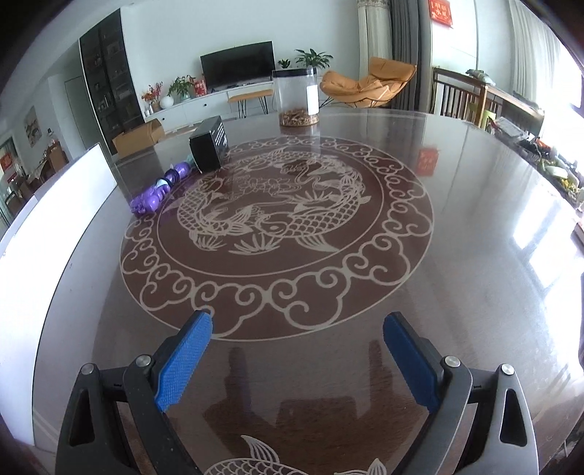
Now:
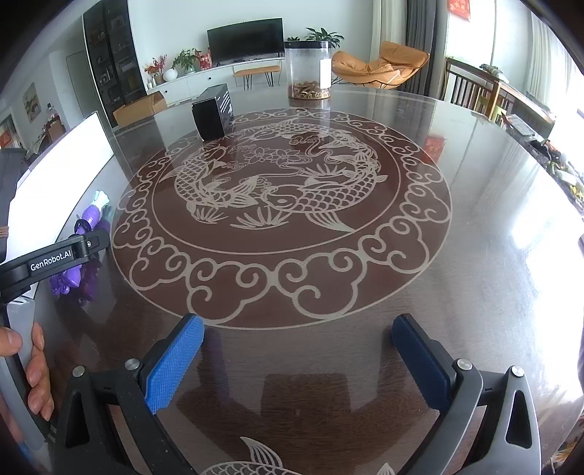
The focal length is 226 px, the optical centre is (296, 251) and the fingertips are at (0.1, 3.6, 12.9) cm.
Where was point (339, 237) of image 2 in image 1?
[325, 257]
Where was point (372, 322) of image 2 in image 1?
[356, 330]
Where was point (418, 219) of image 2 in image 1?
[400, 235]
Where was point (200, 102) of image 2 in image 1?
[196, 136]
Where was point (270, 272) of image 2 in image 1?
[264, 291]
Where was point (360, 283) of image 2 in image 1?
[344, 296]
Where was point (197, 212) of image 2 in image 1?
[199, 240]
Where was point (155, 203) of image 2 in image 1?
[160, 232]
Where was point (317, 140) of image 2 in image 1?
[306, 167]
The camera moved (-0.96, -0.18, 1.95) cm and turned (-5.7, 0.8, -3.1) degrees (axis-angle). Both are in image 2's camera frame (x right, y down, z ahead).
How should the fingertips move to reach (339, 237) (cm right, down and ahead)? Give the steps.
Match in image 1: (325, 257)
Lens distortion: small
Corrected for the turn = (325, 257) rotated by (5.7, -0.8, 3.1) degrees = (322, 236)
Shift in x = 322 - 339 = -17 px
Pixels from centre = 322 - 296 = 26 px
Depth = (focal length * move right - pixels from centre * move ahead) / shift = (226 * (-0.96) - 26 * 1.95) / (-17) = (-216.96 - 50.7) / (-17) = -267.66 / (-17) = 15.7 cm
Right of the camera = (x - centre x) * depth / focal length = (339 - 296) * 15.7 / 226 = 3.0 cm
Down from the camera = (y - centre y) * depth / focal length = (237 - 251) * 15.7 / 226 = -1.0 cm
Offset = (right, down, depth) - fingertips = (3.0, -1.0, 15.7) - (0.1, 3.6, 12.9) = (2.9, -4.6, 2.8) cm
Would the fingertips close on that exact spot? no
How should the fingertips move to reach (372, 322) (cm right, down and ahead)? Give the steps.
Match in image 1: (356, 330)
Lens distortion: small
Corrected for the turn = (356, 330) rotated by (5.7, -0.8, 3.1) degrees = (347, 308)
Shift in x = 347 - 372 = -25 px
Pixels from centre = 347 - 296 = 51 px
Depth = (focal length * move right - pixels from centre * move ahead) / shift = (226 * (-0.96) - 51 * 1.95) / (-25) = (-216.96 - 99.45) / (-25) = -316.41 / (-25) = 12.7 cm
Right of the camera: about 4.6 cm
Down from the camera: about 4.2 cm
Offset = (right, down, depth) - fingertips = (4.6, 4.2, 12.7) - (0.1, 3.6, 12.9) = (4.5, 0.6, -0.2) cm
Would the fingertips close on that exact spot? maybe
